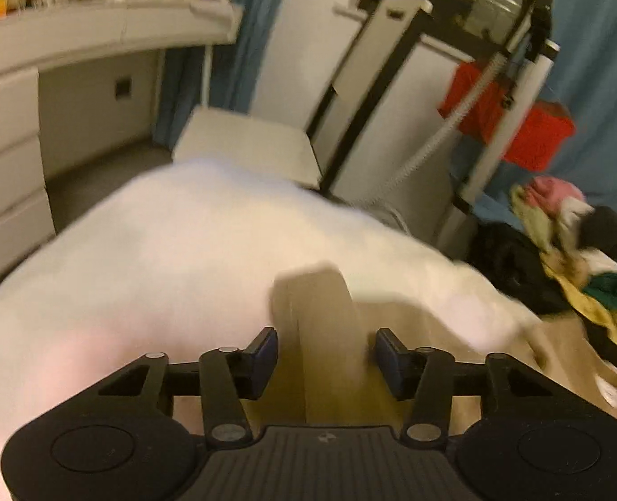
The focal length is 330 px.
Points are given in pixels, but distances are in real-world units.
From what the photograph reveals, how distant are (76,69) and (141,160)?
1.871 feet

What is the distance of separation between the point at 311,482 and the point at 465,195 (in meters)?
0.720

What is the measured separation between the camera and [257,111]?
55.98 inches

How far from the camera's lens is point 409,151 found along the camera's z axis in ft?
3.949

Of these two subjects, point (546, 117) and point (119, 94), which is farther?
point (119, 94)

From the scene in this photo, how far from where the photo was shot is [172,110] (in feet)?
4.664

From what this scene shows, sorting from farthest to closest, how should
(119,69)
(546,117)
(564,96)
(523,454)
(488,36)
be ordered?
(119,69) > (488,36) > (564,96) > (546,117) > (523,454)

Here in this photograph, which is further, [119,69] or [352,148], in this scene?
[119,69]

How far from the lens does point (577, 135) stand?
0.809m

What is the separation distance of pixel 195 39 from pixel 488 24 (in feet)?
3.516

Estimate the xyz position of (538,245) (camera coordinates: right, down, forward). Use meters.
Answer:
(0.649, -0.018, 0.781)

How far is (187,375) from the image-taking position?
0.089 meters

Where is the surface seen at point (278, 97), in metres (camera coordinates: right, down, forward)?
(-0.138, -0.673, 1.350)

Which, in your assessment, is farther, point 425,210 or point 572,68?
point 425,210

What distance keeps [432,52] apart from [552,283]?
0.877m

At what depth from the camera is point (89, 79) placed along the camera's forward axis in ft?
3.228

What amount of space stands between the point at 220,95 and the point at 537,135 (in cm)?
126.0

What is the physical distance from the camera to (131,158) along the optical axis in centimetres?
137.0

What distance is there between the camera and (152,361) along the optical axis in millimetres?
89

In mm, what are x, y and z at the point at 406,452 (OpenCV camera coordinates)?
(18, 38, 52)

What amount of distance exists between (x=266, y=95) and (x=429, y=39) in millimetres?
742

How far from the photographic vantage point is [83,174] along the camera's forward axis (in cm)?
119.1

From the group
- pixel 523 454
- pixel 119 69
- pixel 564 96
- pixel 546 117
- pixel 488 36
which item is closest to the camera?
pixel 523 454
